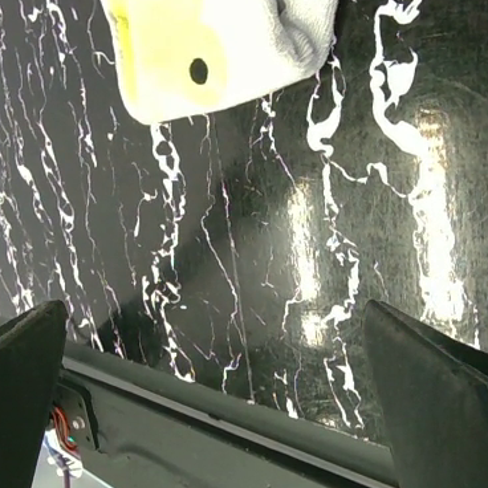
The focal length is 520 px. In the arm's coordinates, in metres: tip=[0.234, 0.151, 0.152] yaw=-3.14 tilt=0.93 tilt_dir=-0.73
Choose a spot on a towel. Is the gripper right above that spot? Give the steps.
Towel: pixel (220, 5)
Going straight down, the gripper lands at: (424, 219)
Gap right in the picture ≈ -0.105 m
Gap up in the picture ≈ 0.099 m
Picture right, in the arm's axes = (cos(yaw), sin(yaw)) = (cos(-3.14), sin(-3.14)) = (-1.000, -0.002)
Picture up, in the arm's axes = (-sin(yaw), cos(yaw)) = (0.002, -1.000)
Move = gap right × picture right + gap up × picture up = -0.105 × (-1.000, -0.002) + 0.099 × (0.002, -1.000) = (0.105, -0.099) m
Goal = tip + move = (0.234, 0.151) + (0.105, -0.099) = (0.339, 0.052) m
Length of the move = √(0.105² + (-0.099)²) = 0.144 m
Lined up (within 0.02 m)? 0.144 ≥ 0.02, so no
